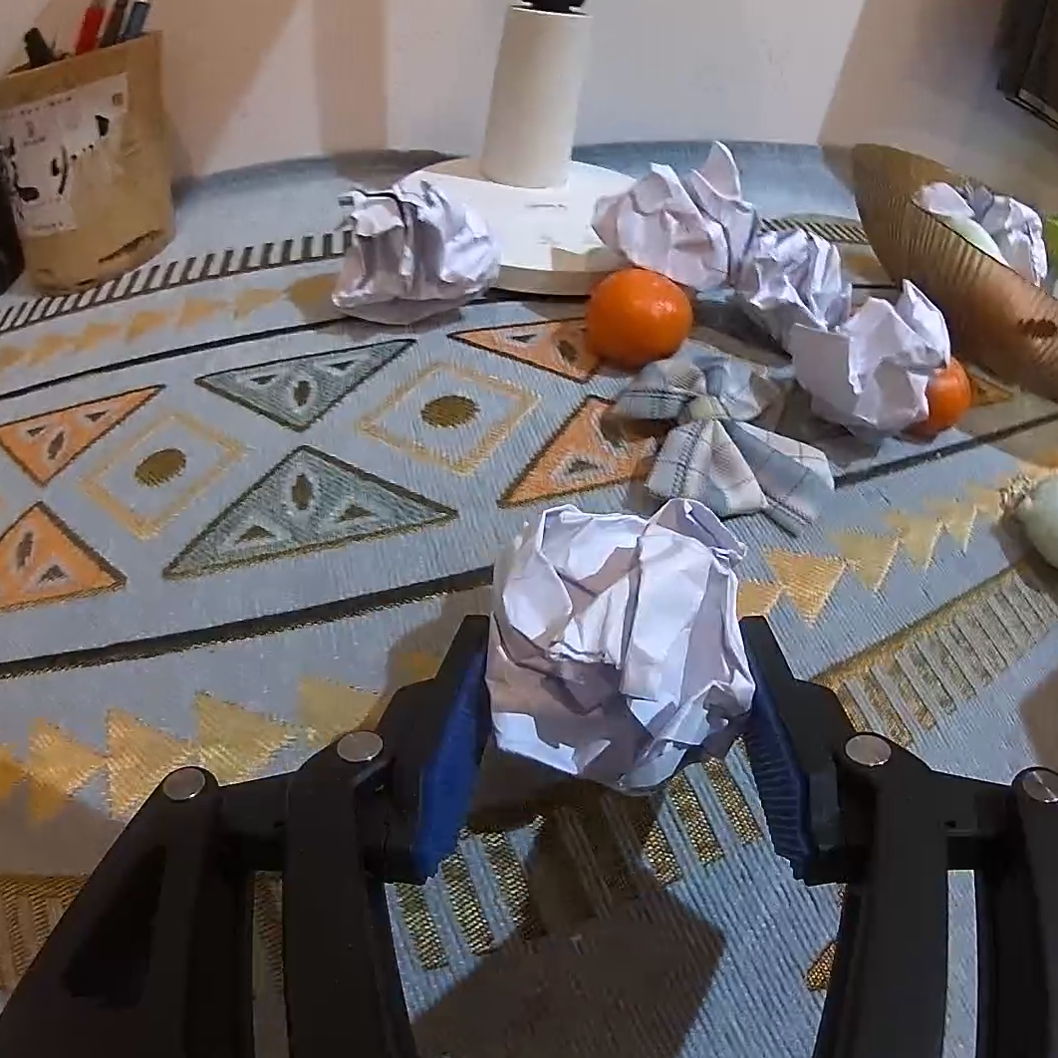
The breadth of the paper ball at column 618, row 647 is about 42 mm.
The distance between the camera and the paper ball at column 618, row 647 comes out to 92 mm.
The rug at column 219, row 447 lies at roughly 167 mm from the camera.
